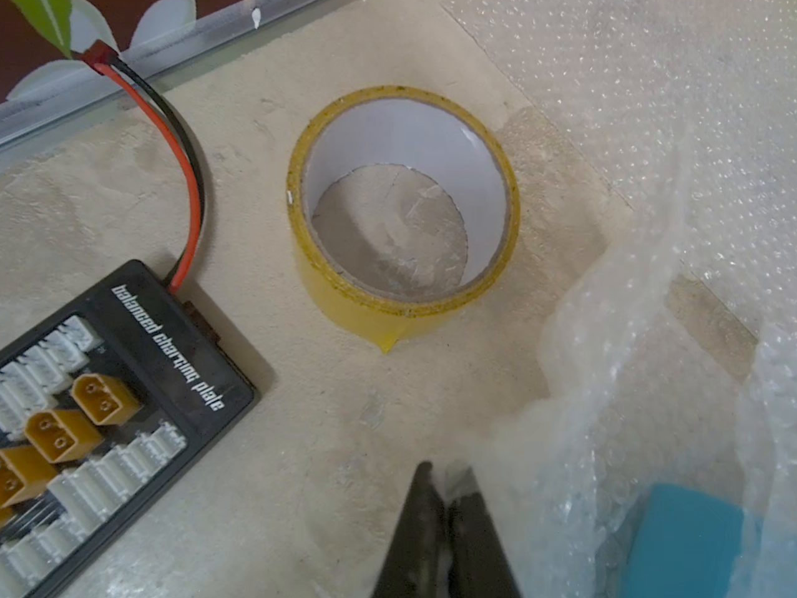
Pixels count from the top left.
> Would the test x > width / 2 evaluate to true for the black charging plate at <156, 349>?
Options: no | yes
no
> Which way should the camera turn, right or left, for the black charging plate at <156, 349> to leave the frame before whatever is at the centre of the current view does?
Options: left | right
right
